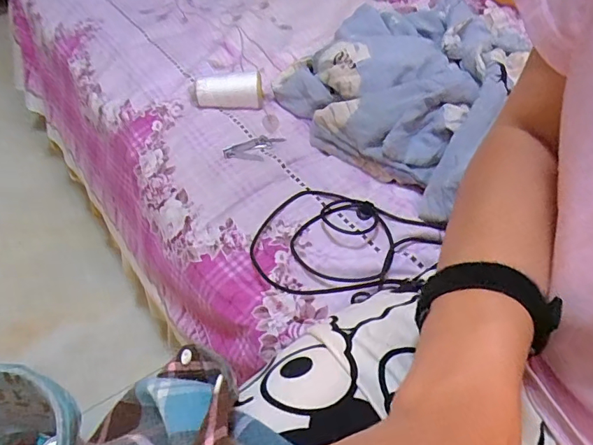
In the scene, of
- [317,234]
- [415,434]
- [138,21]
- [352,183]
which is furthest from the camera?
[138,21]

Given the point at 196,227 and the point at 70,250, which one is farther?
the point at 70,250

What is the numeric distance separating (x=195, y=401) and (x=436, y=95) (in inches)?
19.85

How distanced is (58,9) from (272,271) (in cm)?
70.9

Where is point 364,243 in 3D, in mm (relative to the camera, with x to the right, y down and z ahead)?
(89, 28, 600)

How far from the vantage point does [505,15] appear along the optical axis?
42.67 inches

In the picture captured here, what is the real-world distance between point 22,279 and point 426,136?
929mm

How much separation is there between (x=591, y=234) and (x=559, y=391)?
120mm

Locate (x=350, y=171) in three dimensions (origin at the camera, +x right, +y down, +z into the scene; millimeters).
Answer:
(81, -75, 684)

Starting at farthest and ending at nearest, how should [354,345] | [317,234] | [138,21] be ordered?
1. [138,21]
2. [317,234]
3. [354,345]

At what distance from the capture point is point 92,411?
2.791ft

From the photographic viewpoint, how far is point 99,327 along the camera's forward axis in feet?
3.232

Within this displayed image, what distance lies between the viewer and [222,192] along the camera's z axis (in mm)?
654

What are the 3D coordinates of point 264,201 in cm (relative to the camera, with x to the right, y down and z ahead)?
(-4.4, -2.9, 64.2)

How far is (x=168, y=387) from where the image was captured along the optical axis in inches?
12.01

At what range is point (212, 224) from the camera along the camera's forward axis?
2.072 ft

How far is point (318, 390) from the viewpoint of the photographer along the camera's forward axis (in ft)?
0.940

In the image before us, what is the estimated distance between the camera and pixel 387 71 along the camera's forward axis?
672mm

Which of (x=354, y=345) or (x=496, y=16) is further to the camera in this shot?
(x=496, y=16)

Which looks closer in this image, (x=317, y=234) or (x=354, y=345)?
(x=354, y=345)

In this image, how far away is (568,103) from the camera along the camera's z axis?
26.3 cm

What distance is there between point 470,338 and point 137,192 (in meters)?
0.613

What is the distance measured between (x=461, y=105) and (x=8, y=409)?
2.664 ft
